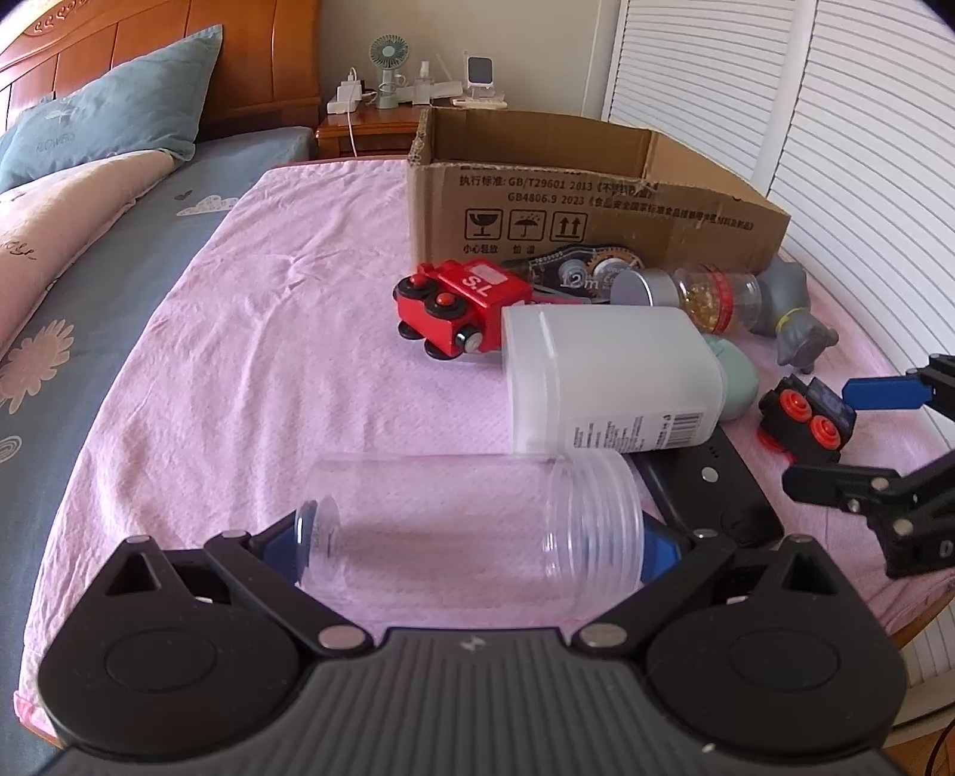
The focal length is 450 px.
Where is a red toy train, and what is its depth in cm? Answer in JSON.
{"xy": [449, 305], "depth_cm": 18.6}
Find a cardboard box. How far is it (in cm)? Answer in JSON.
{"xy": [499, 184], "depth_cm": 21.1}
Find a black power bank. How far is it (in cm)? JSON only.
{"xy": [701, 486], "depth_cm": 16.2}
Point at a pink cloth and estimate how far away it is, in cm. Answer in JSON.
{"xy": [273, 359], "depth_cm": 21.2}
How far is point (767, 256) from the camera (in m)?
0.25
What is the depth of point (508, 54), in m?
1.00
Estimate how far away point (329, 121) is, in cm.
82.9
